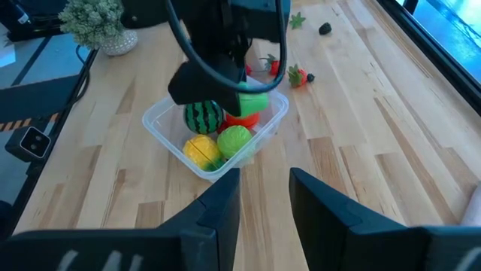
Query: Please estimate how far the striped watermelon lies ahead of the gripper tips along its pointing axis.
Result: 266 millimetres
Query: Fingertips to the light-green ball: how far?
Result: 247 millimetres
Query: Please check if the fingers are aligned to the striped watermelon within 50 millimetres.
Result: no
